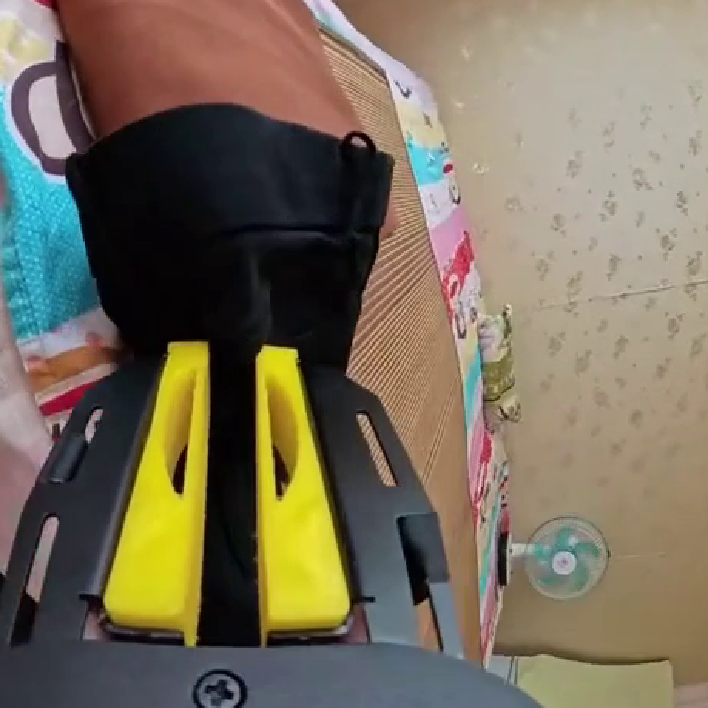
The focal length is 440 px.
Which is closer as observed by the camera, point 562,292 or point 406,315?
point 406,315

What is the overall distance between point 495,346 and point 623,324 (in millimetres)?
665

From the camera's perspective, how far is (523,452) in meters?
2.19

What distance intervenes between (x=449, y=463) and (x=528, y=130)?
1473mm

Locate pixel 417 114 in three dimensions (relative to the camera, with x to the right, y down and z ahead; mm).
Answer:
(252, -806, 1382)

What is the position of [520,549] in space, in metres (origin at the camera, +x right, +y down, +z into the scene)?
(0.904, 0.984, 2.099)

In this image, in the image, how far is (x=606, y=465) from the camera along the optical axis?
206.6 centimetres

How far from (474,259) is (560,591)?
164.7cm

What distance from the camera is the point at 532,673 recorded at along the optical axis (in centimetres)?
237.1

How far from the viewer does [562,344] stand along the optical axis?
1968 mm

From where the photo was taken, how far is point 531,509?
2271mm

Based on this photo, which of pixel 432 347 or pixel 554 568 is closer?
pixel 432 347

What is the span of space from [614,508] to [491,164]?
1.83 m

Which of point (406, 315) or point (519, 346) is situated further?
point (519, 346)

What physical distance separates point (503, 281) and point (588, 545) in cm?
131.2

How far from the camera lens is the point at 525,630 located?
2.52m

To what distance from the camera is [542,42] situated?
154.5 centimetres

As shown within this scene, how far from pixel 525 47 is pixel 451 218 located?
904 millimetres

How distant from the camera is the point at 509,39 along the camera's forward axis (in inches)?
62.23

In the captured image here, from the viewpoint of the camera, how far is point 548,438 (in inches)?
83.71

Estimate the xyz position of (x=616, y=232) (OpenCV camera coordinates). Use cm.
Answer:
(117.2, -51.1, 173.7)
